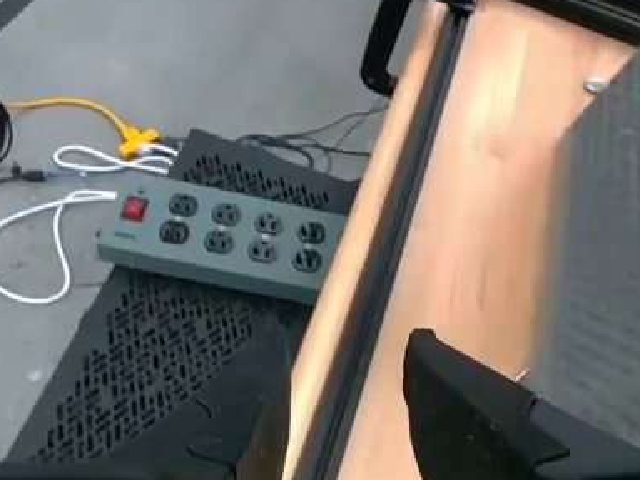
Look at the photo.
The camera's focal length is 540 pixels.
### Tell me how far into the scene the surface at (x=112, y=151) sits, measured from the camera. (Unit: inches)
approx. 53.1 in

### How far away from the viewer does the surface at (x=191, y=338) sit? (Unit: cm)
approx. 56.3 cm

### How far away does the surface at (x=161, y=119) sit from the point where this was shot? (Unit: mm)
approx. 1431 mm

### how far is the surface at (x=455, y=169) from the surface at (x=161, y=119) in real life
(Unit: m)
approx. 1.174 m

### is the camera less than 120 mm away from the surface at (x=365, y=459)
no

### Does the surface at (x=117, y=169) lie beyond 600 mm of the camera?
yes

